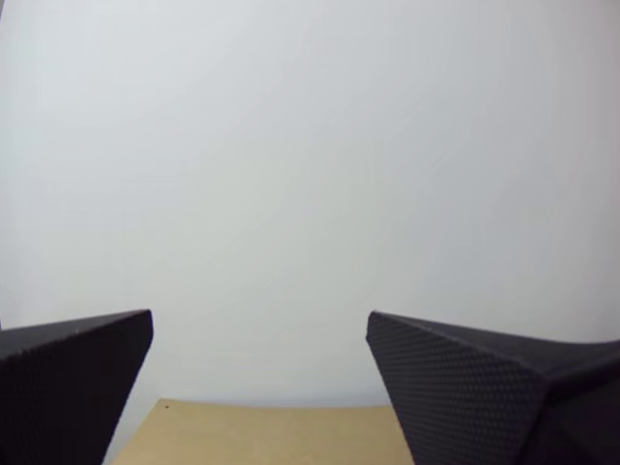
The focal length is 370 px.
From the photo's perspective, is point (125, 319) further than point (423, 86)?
No

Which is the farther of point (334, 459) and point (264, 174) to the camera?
point (264, 174)

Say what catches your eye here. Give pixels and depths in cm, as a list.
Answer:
- large white panel (337, 147): 55.9 cm

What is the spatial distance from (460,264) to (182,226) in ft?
1.522

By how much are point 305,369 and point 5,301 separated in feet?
2.077

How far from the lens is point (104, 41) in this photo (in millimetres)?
526

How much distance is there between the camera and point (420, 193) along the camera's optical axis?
0.571m

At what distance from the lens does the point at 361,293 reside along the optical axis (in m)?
0.582

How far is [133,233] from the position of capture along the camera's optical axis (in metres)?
0.560

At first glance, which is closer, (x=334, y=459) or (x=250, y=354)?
(x=334, y=459)

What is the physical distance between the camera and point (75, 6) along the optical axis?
516 mm

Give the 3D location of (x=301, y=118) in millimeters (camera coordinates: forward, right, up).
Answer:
(553, -11, 178)

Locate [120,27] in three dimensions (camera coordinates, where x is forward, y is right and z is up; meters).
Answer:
(0.525, -0.333, 0.380)

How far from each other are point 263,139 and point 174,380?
0.445 meters

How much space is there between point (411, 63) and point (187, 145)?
0.396 meters

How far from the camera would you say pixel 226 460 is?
16.98 inches

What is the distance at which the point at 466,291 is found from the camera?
0.590 meters

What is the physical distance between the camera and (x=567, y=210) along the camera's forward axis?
58.5 centimetres
